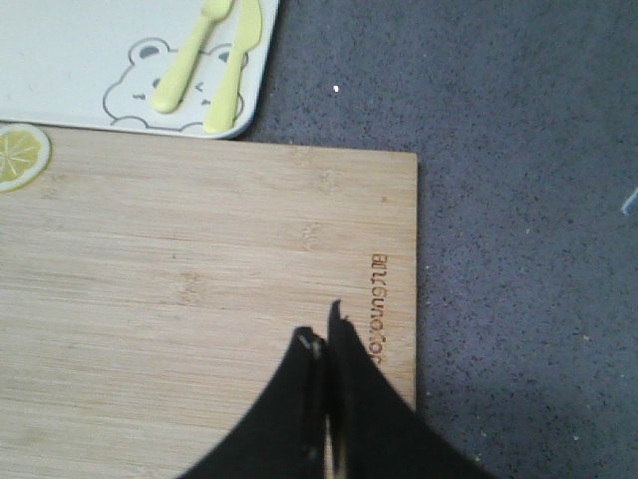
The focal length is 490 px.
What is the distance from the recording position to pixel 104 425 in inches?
10.74

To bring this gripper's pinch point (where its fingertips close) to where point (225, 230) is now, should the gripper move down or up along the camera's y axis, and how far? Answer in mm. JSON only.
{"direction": "up", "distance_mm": 31}

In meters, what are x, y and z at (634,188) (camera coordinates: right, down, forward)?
(0.231, -0.029, 0.359)

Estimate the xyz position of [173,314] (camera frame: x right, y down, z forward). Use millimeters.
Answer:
(-87, 53, 302)

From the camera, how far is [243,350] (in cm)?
29.0

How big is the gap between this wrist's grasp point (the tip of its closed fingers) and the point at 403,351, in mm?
182

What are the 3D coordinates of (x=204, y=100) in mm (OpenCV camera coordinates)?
(-91, -105, 405)

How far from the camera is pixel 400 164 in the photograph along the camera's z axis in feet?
1.156

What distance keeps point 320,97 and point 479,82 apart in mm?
134

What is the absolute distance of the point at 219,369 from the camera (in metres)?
0.286

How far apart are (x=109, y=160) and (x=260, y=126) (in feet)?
0.383

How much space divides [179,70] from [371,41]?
169mm

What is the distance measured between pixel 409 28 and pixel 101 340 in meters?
0.360

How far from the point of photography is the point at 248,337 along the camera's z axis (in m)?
0.294

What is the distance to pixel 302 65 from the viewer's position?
42.8cm

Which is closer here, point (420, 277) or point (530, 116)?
point (420, 277)

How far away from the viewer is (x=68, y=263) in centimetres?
32.1

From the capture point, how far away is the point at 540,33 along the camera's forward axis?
44.1 centimetres

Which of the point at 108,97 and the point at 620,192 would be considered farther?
the point at 108,97

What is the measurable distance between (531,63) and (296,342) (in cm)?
40.7

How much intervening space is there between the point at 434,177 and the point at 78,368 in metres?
0.269

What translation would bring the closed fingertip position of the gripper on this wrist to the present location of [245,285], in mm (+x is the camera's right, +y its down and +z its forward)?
(-47, 5, 194)

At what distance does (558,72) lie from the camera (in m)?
0.418

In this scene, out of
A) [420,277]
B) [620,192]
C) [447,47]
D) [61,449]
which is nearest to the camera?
[61,449]

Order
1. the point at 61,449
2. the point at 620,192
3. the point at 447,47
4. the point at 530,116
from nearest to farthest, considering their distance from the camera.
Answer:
the point at 61,449
the point at 620,192
the point at 530,116
the point at 447,47

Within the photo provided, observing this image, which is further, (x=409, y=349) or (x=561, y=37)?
(x=561, y=37)

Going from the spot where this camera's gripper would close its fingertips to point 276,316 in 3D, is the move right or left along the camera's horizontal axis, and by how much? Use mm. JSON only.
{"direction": "left", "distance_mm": 27}
